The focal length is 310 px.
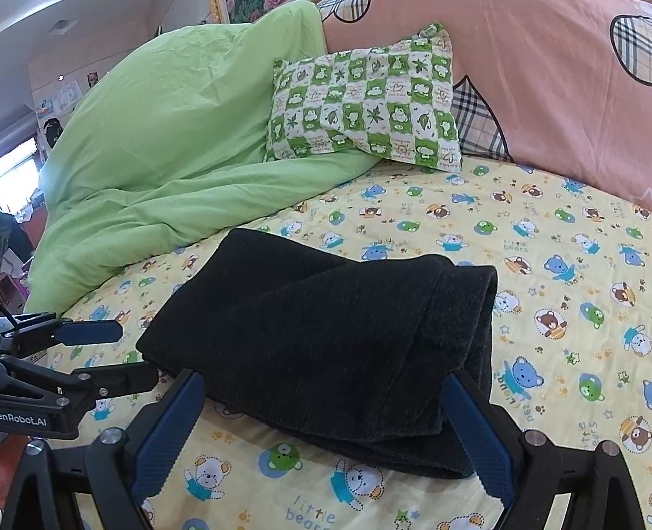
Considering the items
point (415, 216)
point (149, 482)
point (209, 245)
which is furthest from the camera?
point (209, 245)

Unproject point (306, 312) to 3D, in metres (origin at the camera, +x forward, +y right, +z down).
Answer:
(0.182, -0.012, 0.028)

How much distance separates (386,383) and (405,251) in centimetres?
18.9

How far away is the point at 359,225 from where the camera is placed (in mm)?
369

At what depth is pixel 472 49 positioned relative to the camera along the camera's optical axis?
335mm

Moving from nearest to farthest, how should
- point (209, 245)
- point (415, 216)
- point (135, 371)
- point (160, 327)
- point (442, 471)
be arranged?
point (442, 471), point (135, 371), point (160, 327), point (415, 216), point (209, 245)

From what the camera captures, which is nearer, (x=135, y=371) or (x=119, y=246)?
(x=135, y=371)

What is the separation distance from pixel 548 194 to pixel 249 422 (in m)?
0.419

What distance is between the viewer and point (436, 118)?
0.395 m

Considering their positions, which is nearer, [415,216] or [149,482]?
[149,482]

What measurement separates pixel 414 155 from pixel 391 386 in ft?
1.241

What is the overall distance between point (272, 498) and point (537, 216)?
37.5 cm

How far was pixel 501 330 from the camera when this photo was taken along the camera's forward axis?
208 mm

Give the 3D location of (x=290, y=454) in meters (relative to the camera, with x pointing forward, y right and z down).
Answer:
(0.164, -0.022, 0.117)

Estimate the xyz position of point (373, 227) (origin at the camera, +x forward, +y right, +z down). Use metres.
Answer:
(0.356, 0.055, -0.044)

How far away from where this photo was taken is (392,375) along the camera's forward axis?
0.148 m

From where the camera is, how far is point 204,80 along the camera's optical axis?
1.658 feet

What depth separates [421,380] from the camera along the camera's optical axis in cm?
14.2

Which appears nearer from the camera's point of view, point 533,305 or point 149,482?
point 149,482

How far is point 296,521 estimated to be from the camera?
5.04 inches

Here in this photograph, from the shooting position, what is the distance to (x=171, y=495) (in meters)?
0.140

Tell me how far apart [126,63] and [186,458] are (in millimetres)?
770

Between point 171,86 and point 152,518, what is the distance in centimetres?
67.3
